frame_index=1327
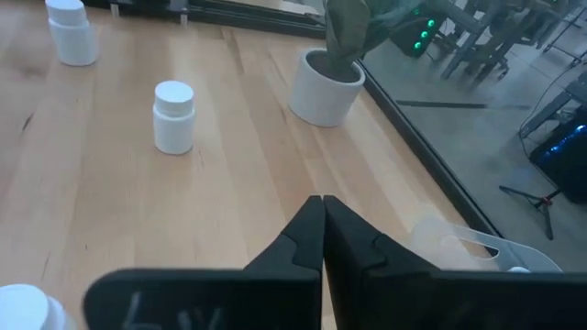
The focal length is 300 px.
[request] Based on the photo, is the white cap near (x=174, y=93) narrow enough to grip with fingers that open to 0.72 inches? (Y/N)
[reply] N.
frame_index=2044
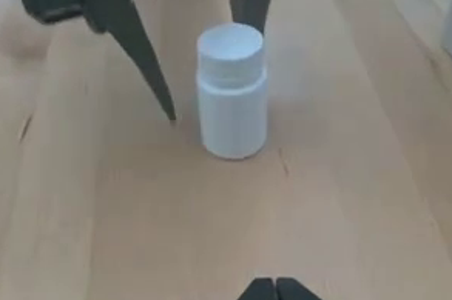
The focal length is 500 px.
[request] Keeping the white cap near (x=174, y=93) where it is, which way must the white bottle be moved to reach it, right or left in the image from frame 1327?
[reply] Right.
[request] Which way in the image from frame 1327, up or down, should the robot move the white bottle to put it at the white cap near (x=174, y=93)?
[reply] Down.
